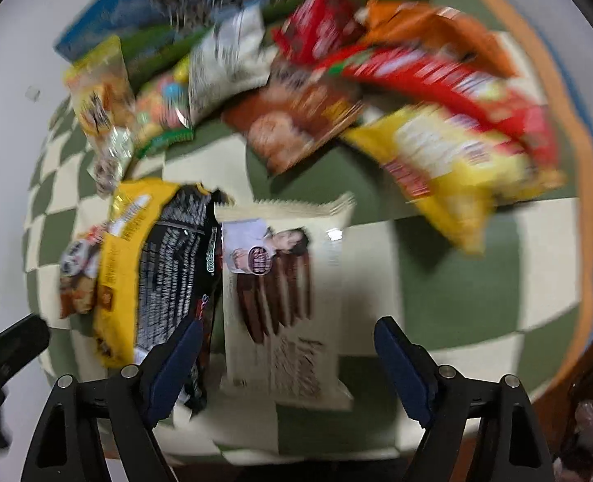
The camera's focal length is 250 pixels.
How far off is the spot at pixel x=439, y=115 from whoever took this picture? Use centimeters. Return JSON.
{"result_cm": 9.5}
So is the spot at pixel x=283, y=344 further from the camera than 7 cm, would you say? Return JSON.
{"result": true}
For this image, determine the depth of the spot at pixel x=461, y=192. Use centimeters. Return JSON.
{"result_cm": 8.3}
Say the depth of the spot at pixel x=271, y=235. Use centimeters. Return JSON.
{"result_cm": 13.0}
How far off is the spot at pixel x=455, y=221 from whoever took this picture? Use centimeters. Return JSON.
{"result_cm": 8.7}
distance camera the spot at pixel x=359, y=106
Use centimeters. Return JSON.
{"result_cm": 13.3}
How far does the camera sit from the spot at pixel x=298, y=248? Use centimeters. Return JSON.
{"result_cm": 12.6}
